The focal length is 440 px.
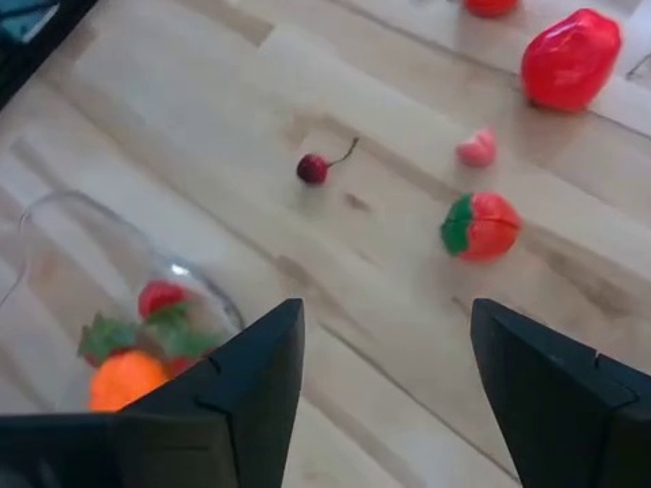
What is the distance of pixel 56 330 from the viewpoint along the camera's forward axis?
368 millimetres

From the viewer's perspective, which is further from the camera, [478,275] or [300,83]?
[300,83]

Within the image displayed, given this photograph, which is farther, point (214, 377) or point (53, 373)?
point (53, 373)

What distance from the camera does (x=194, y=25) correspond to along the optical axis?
0.42 metres

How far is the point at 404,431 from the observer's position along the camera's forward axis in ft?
0.89

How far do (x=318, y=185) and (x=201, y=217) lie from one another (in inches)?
3.89

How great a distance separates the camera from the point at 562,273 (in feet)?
0.89

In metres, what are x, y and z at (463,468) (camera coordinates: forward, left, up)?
(0.257, -0.082, -0.134)

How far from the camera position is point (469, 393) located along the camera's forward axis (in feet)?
0.88

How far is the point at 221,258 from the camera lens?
34.4 centimetres

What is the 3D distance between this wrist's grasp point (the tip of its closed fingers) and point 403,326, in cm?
18.9

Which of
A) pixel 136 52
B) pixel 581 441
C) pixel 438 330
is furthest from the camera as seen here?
pixel 136 52

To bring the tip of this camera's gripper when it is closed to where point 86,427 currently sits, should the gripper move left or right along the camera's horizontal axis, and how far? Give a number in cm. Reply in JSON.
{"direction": "left", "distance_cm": 3.7}

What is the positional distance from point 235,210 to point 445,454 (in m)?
0.23

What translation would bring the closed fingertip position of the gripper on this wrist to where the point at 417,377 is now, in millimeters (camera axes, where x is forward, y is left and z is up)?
(171, -41, -67)

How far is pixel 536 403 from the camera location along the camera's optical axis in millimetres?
75

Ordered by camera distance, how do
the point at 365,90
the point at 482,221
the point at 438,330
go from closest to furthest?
the point at 482,221 < the point at 438,330 < the point at 365,90

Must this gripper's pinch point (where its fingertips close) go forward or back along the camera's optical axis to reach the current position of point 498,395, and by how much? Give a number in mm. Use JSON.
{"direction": "back", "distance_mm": 18}

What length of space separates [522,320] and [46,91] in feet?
1.68

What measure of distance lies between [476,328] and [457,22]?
0.32m

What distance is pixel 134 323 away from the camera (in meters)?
0.34

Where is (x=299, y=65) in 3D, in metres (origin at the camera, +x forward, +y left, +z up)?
(0.376, 0.022, 0.151)

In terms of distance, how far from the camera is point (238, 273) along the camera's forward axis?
0.34 m

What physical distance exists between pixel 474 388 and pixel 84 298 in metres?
0.31

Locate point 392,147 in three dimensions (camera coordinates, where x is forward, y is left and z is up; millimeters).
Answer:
(330, -51, 73)

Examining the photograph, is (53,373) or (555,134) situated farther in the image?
(53,373)

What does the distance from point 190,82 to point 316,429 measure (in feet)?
1.03
